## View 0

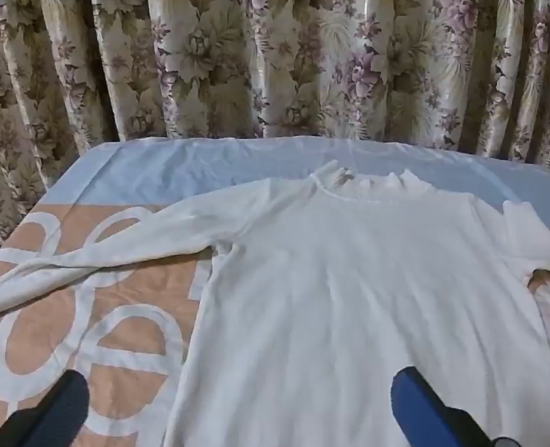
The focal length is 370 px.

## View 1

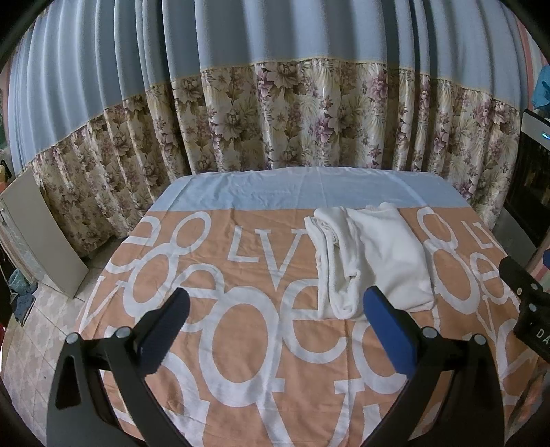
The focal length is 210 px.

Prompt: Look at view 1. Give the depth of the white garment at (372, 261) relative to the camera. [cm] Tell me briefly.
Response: Roughly 32.0 centimeters from the viewpoint.

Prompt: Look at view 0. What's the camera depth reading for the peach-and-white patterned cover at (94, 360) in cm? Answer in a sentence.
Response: The depth is 29.9 centimeters.

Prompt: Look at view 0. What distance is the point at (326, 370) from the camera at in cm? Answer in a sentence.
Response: Its depth is about 29.6 centimeters.

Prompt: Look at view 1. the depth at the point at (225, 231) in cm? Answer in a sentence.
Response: The point at (225, 231) sits about 47.4 centimeters away.

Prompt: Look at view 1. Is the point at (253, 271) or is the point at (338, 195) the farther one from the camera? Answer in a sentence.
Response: It would be the point at (338, 195).

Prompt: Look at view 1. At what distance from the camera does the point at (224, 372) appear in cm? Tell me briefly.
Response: Around 23.0 centimeters.

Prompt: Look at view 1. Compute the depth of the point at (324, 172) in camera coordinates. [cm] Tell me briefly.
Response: Somewhere near 66.4 centimeters.

